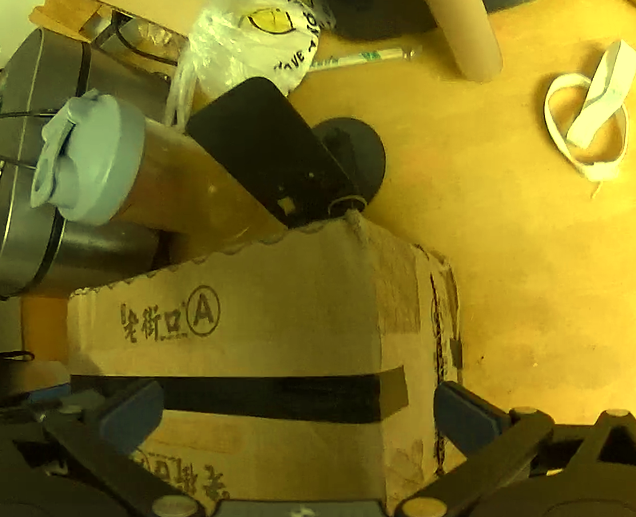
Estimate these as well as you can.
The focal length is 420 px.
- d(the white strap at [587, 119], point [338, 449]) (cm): 24
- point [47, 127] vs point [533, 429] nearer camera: point [533, 429]
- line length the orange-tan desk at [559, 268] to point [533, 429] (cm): 20
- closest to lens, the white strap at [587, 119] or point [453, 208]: white strap at [587, 119]
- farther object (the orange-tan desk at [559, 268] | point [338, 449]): orange-tan desk at [559, 268]
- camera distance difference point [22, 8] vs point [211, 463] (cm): 37
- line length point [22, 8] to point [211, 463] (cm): 81
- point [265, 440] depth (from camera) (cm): 15
